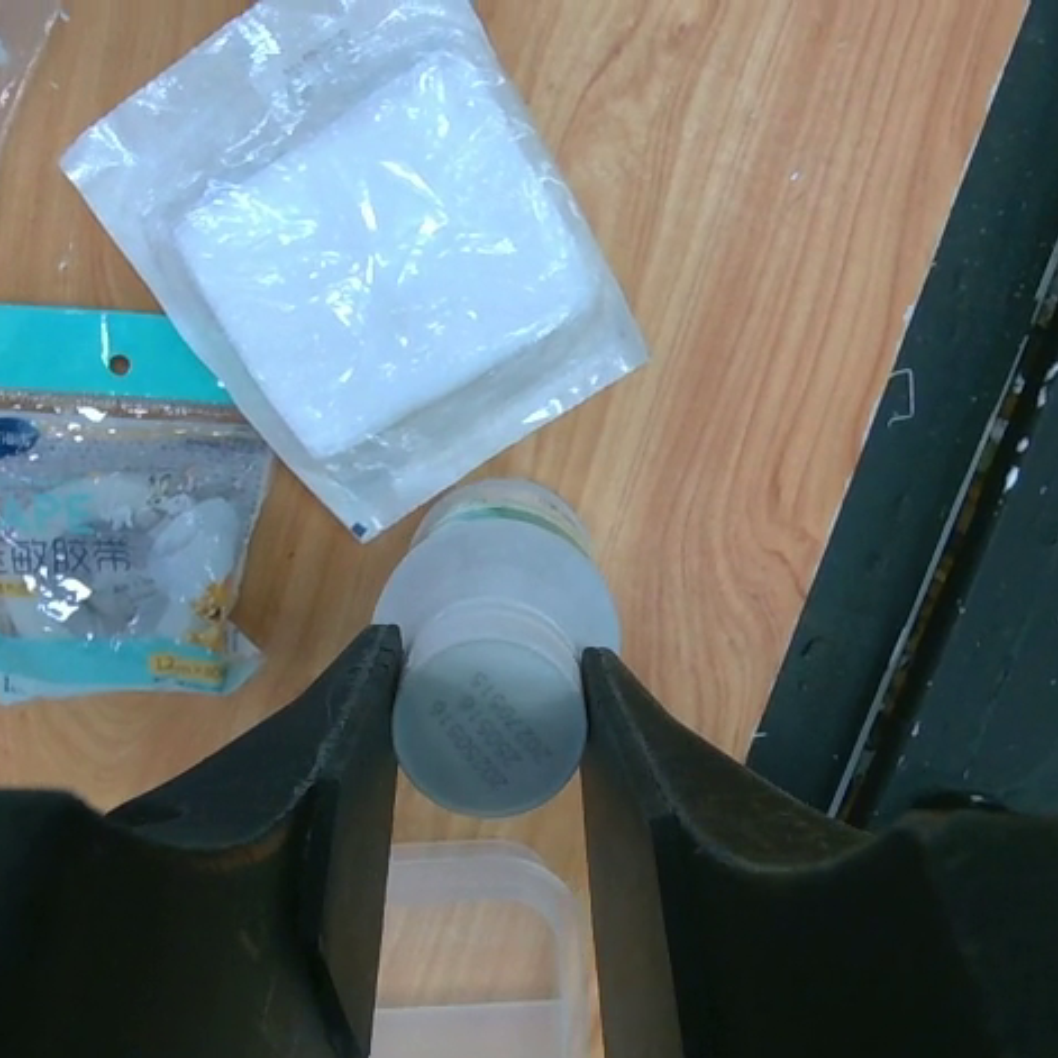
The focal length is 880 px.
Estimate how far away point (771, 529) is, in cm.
22.1
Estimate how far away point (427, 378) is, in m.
0.198
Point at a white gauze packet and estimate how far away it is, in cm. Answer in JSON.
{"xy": [335, 196], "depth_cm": 19.1}
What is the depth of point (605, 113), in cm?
20.0
